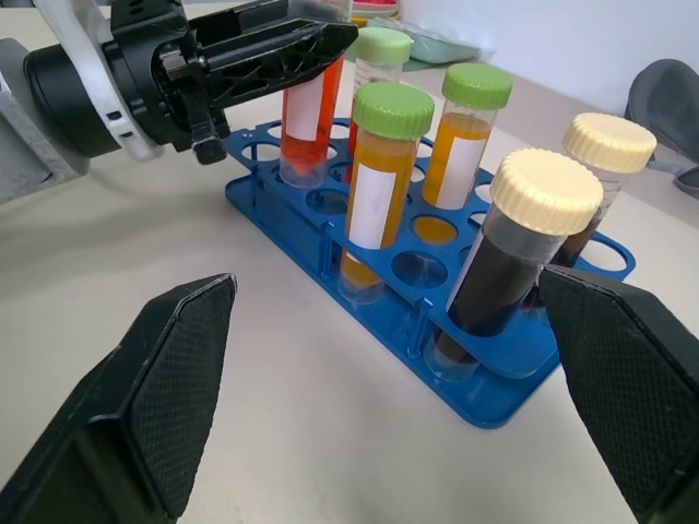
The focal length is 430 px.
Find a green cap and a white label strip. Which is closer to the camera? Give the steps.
Green cap: at (391, 109), depth ~ 17.5 cm
White label strip: at (464, 157), depth ~ 23.9 cm
Depths: 17.5 < 23.9
Closer: green cap
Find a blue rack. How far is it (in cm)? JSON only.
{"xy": [301, 221], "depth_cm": 24.9}
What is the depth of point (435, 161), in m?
0.248
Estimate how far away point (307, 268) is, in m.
0.260
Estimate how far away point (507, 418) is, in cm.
19.8
